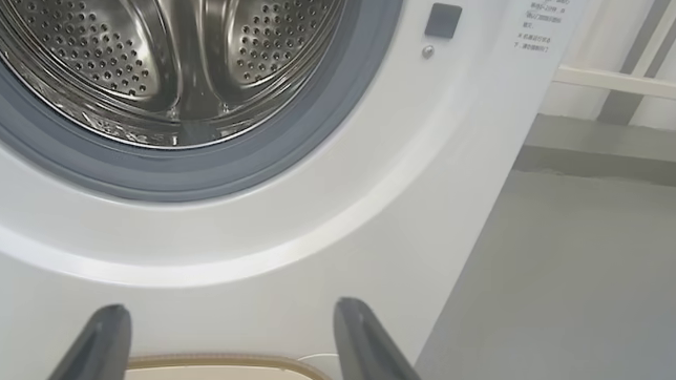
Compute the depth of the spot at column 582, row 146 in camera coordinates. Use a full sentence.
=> The spot at column 582, row 146 has a depth from the camera of 1.466 m.
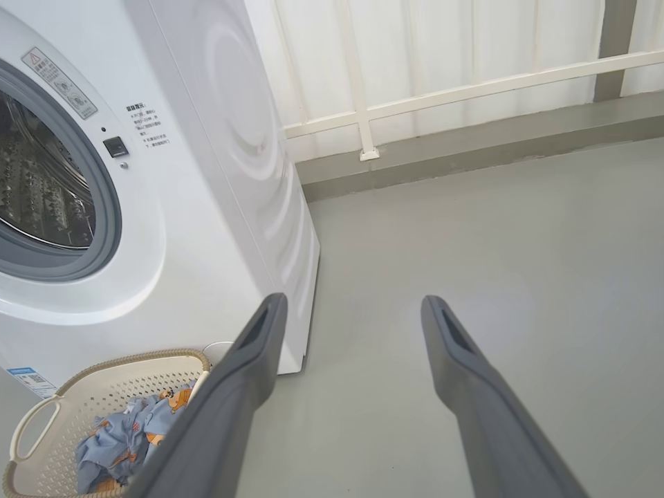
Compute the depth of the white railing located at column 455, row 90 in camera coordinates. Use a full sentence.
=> The white railing located at column 455, row 90 has a depth from the camera of 1.139 m.
